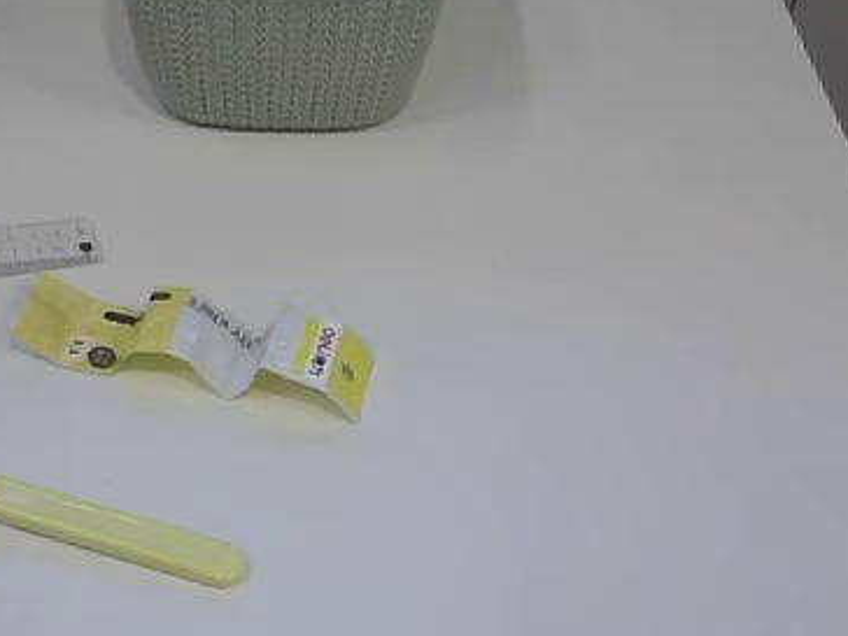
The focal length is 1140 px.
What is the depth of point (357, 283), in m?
0.48
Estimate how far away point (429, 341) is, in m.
0.46
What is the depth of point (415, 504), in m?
0.41
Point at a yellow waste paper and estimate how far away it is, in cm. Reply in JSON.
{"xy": [73, 329], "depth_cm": 45.7}
